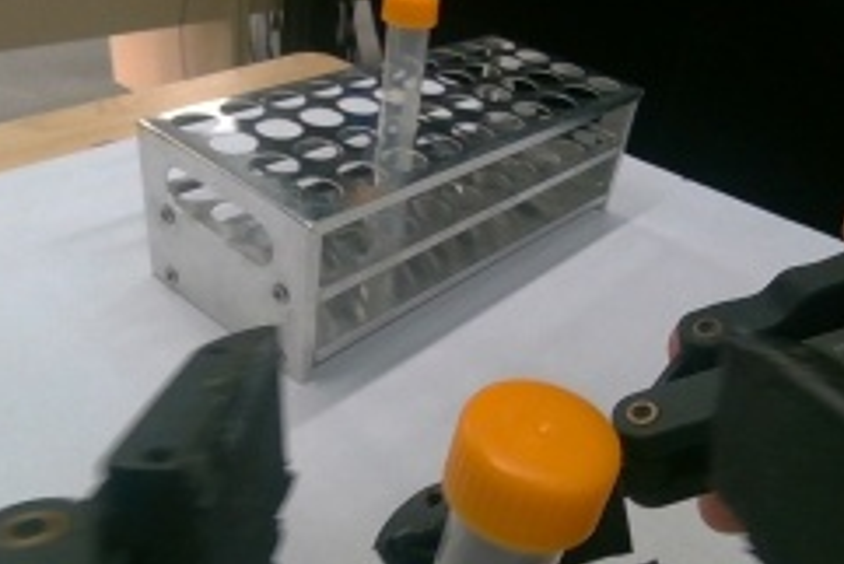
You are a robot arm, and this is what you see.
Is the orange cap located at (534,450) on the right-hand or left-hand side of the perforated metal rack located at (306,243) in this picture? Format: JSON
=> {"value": "right"}
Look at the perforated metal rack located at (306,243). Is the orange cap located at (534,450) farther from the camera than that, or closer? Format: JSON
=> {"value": "closer"}
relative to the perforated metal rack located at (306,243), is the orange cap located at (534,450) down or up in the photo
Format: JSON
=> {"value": "down"}
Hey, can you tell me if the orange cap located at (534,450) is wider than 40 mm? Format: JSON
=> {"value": false}
